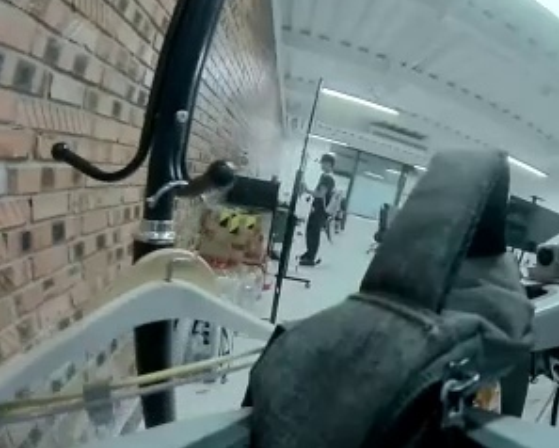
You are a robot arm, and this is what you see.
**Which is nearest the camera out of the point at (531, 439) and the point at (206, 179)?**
point at (531, 439)

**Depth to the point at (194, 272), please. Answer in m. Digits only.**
0.31

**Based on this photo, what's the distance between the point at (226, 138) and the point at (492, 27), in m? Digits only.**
2.48

